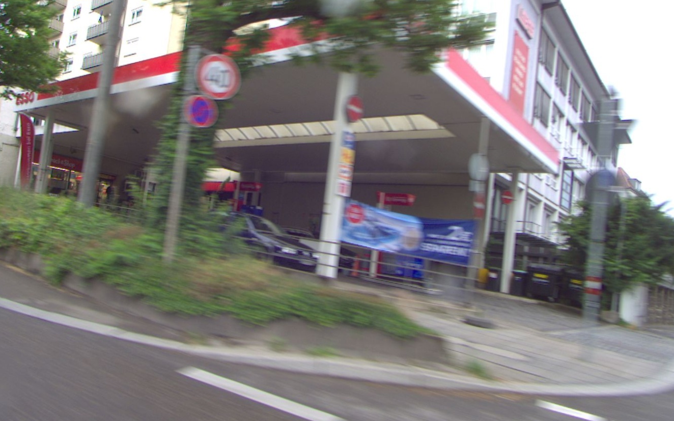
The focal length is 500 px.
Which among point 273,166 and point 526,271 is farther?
point 273,166

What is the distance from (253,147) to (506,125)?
1343 cm

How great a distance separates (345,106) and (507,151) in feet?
36.6

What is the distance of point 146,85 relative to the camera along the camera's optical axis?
1626 cm

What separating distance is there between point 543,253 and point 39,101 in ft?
76.3

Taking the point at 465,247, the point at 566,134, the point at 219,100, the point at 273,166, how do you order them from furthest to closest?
the point at 566,134 → the point at 273,166 → the point at 465,247 → the point at 219,100

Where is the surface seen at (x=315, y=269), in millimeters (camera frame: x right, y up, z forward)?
(-584, -1495, 13362)

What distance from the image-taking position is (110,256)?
650cm

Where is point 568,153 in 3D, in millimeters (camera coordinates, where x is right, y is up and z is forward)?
(16594, 3932, 38327)

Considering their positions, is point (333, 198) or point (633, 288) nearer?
point (333, 198)

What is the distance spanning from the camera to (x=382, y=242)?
11782 mm

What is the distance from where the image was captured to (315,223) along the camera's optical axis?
3016 centimetres

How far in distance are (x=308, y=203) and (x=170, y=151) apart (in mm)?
23153

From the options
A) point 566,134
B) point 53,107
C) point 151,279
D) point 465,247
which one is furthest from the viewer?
point 566,134

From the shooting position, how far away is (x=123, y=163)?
119ft

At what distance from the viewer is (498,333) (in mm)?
9552

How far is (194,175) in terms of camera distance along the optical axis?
759 cm

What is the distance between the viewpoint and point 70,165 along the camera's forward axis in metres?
32.8

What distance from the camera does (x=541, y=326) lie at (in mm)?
12251

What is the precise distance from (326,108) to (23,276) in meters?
11.5

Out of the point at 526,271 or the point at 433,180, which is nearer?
the point at 526,271

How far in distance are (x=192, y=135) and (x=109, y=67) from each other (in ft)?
15.8

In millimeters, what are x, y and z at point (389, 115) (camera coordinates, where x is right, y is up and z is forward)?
(1740, 3143, 17560)
